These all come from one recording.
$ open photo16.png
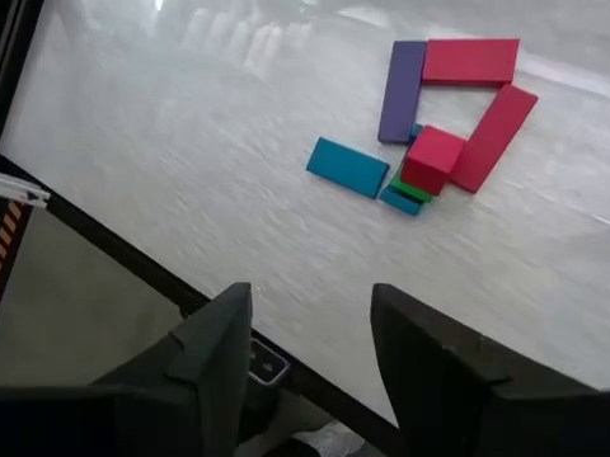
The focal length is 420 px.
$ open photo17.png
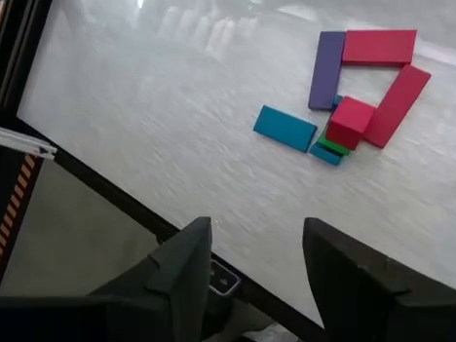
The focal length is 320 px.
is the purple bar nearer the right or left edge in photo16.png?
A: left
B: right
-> B
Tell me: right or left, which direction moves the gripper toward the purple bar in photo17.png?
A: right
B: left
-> A
